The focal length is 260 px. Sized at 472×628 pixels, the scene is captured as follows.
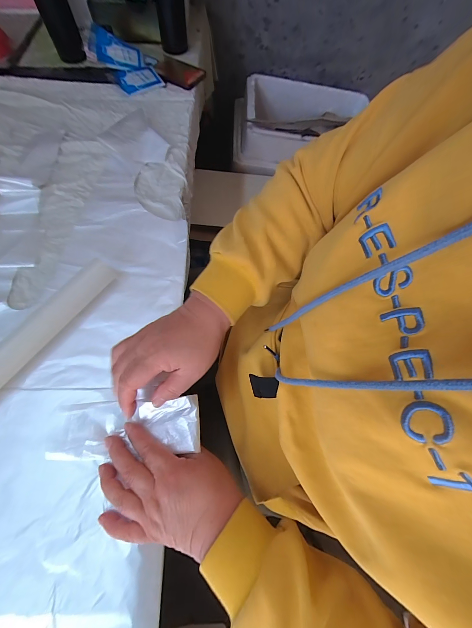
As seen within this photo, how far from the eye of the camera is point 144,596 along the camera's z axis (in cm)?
25.9

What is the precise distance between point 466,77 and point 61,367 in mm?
462

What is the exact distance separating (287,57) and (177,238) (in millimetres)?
749

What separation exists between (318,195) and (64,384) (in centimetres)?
38.1

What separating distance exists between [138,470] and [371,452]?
0.767ft

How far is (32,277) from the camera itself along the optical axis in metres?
0.386

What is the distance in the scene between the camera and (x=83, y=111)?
51.7 cm

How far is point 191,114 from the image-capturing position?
1.731 feet

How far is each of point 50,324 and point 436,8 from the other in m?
1.178

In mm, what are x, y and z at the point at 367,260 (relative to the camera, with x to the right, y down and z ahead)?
(99, -40, 193)

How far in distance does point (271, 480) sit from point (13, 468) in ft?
0.984

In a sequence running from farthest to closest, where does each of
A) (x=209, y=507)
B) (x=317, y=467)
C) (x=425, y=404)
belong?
(x=209, y=507) → (x=317, y=467) → (x=425, y=404)

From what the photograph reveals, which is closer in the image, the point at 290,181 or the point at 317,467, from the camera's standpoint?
the point at 317,467

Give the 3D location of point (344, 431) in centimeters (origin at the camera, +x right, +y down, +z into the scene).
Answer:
(7.8, 8.5, 18.6)

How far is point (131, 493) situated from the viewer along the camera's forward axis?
0.890 feet

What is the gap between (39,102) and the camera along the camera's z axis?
0.511 m

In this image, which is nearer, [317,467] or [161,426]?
[317,467]

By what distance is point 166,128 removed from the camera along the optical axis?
0.511 metres

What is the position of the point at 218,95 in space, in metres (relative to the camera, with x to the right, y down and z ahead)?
(-0.056, -0.702, 0.826)

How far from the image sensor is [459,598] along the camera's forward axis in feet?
0.402

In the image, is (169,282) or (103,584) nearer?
(103,584)

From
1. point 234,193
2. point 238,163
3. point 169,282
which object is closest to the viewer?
point 169,282

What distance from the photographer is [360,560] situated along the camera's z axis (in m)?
0.175
